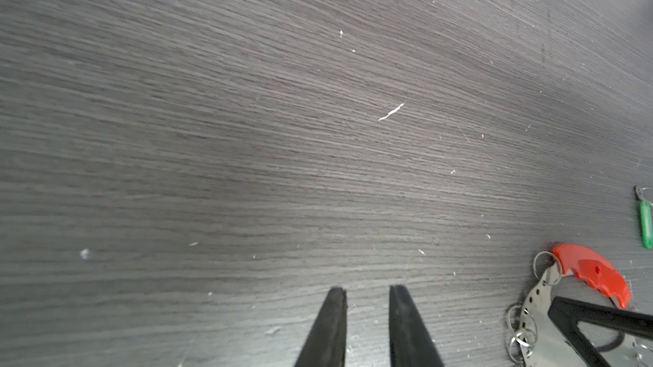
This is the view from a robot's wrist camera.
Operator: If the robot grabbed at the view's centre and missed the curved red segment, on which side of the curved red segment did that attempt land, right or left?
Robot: left
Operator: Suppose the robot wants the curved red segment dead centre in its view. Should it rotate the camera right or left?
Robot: right
